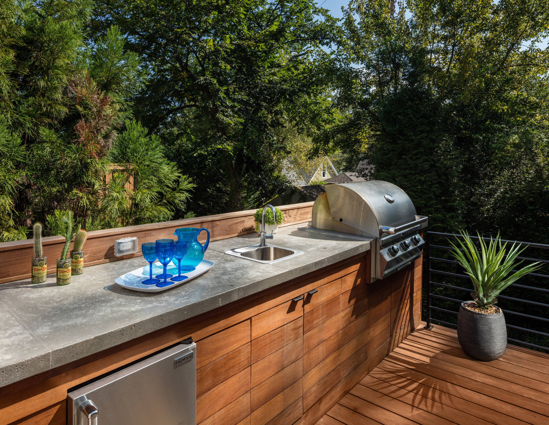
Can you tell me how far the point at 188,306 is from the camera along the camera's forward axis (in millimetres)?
1164

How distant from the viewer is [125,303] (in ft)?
3.92

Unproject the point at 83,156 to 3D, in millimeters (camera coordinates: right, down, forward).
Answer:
(-1331, -391, 2312)

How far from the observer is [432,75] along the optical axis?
8.42m

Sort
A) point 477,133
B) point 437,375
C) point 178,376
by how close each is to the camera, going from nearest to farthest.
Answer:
point 178,376 → point 437,375 → point 477,133

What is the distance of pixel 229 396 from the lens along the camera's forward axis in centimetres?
138

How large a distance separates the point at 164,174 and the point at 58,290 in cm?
143

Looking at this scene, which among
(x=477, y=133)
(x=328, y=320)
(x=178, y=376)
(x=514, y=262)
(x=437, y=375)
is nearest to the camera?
(x=178, y=376)

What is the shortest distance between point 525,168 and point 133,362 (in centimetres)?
928

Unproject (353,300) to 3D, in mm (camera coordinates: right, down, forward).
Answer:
(510, 568, 2137)

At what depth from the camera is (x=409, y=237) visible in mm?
2592

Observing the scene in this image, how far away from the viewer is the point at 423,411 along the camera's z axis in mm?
1972

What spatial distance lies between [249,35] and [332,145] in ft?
14.3

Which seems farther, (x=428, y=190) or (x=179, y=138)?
(x=179, y=138)

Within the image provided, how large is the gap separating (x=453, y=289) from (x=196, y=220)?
7.62m

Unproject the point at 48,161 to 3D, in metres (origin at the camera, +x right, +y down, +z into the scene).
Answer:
(-1.56, -0.35, 2.29)

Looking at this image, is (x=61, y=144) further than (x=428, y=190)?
No

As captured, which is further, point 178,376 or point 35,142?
point 35,142

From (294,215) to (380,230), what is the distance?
97 centimetres

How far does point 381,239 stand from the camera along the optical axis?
225 cm

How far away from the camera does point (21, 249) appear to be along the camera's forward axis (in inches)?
57.0

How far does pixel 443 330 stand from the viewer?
2975 mm

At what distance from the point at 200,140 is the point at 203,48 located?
6.57 ft
